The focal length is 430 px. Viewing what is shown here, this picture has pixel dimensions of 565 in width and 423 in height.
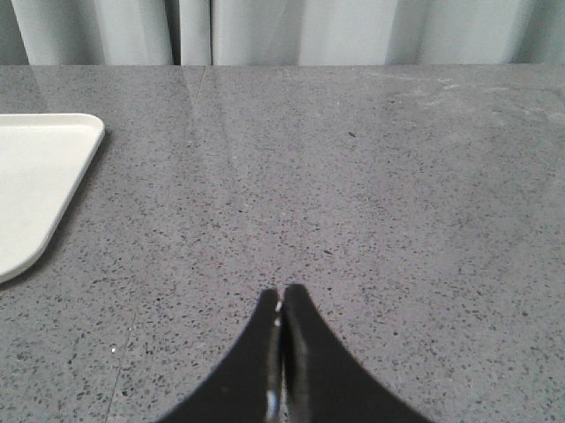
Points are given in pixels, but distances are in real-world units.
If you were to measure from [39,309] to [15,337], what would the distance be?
0.067ft

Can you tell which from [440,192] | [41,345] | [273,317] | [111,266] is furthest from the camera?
[440,192]

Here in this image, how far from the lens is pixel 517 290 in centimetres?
28.1

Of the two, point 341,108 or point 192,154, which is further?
point 341,108

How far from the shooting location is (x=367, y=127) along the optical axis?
1.489 feet

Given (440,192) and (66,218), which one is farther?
(440,192)

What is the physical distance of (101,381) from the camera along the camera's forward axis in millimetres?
229

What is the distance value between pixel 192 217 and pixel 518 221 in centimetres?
25.0

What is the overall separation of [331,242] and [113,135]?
0.832 feet

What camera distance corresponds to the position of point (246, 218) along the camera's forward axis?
0.334m

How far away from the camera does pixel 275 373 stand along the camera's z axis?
0.247 ft

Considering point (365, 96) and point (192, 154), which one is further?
point (365, 96)

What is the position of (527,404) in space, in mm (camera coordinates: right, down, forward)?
(125, 103, 221)

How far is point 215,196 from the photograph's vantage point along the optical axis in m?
0.356

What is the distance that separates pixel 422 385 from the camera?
0.750ft

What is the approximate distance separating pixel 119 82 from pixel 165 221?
282 mm

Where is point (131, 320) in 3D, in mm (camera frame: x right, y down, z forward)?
(-87, 71, 259)

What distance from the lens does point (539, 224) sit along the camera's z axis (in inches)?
13.10

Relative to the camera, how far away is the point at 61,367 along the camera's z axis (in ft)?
0.771

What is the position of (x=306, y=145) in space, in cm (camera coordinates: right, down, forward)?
(2.6, -5.4, 42.3)

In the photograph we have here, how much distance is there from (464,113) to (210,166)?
0.287 metres

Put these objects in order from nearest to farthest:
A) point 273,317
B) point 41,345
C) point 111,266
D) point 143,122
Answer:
point 273,317
point 41,345
point 111,266
point 143,122

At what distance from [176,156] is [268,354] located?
344 mm
